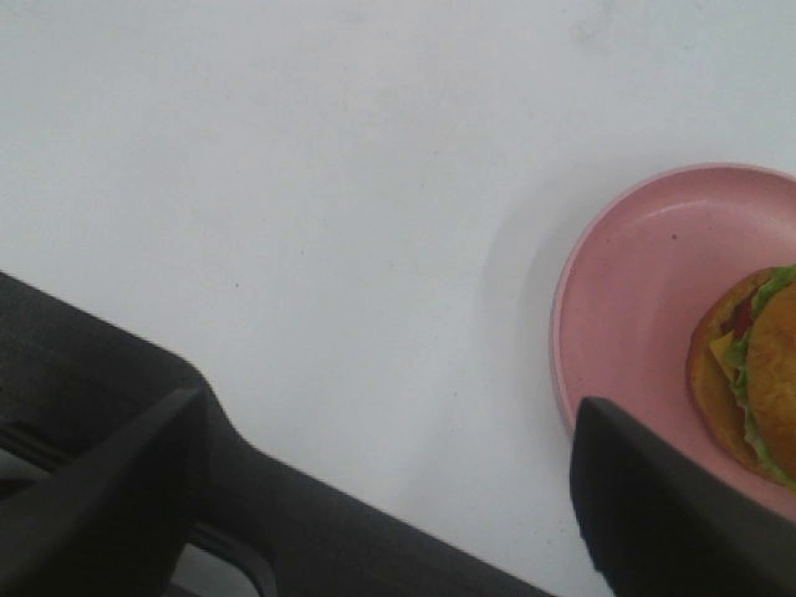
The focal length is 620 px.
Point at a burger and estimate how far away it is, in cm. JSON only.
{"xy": [759, 379], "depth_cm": 26.1}
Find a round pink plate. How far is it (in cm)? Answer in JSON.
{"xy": [622, 286], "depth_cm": 33.4}
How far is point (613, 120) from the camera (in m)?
0.372
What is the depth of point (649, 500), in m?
0.096
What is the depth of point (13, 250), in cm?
33.2
